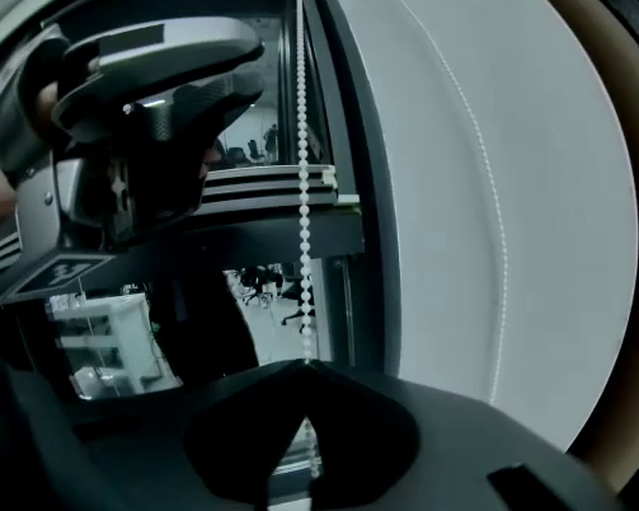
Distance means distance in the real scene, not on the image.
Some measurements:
* **spatial distance the spot at pixel <267, 215> to the spot at pixel <391, 212>:** 16.5cm.
* **distance from the spot at pixel <320, 233> to the spot at pixel <372, 324>:** 17.0cm.
* **distance from camera to the spot at pixel <391, 212>:** 24.9cm.
* **the spot at pixel <267, 215> distance to camera:** 24.6cm.
* **the spot at pixel <273, 214> depth from viewpoint:** 24.8cm.
* **distance from camera to the spot at pixel <320, 233>:** 27.0cm.
* **closer one (the spot at pixel <372, 324>, the spot at pixel <296, 177>):** The spot at pixel <296, 177>.
* **the spot at pixel <377, 205> depth value:** 25.0cm.
